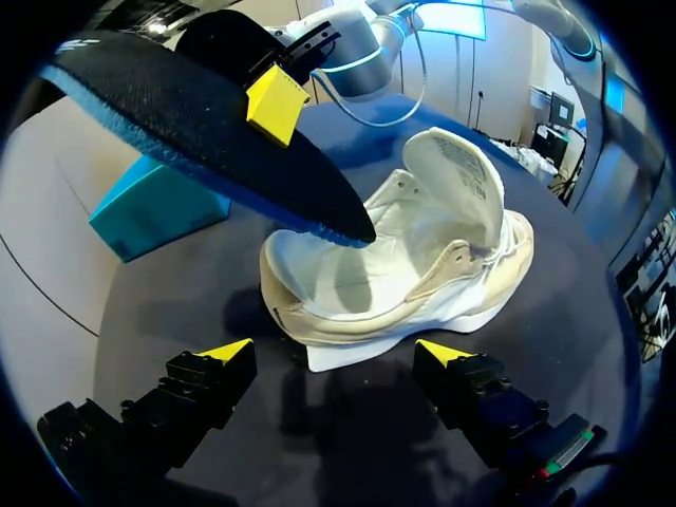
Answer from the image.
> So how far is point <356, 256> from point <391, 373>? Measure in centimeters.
10.9 centimetres.
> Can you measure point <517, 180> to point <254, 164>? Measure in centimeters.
48.7 centimetres.
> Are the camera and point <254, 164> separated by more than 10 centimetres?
No.
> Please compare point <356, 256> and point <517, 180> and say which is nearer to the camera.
Point <356, 256>.
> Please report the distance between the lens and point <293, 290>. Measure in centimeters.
12.0 centimetres.
